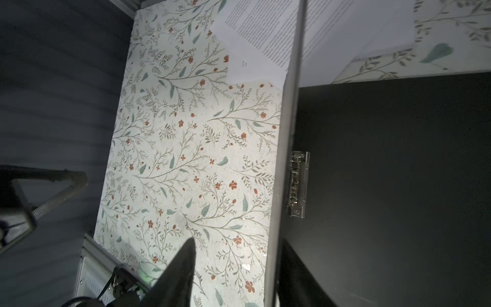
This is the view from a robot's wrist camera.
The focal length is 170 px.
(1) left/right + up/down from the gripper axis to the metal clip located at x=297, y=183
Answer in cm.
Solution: The in-plane displacement from the gripper axis to the metal clip located at x=297, y=183 amounts to 10.2 centimeters right and 8.6 centimeters down.
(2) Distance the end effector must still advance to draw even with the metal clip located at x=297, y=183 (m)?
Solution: 0.167 meters or so.
